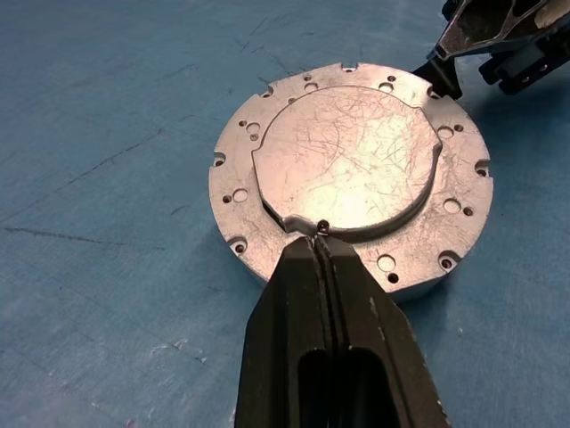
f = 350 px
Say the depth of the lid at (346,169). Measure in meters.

0.114

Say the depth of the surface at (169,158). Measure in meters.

0.185

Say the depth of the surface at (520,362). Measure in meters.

0.116

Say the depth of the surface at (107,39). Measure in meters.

0.281

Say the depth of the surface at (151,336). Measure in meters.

0.123

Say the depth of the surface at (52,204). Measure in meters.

0.164

